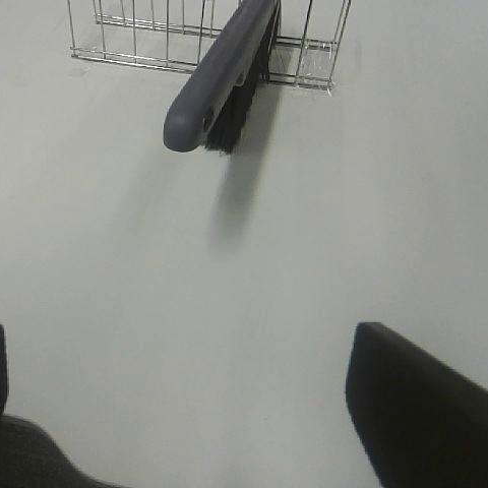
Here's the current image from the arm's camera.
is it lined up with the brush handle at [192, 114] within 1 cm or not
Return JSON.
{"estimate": false}
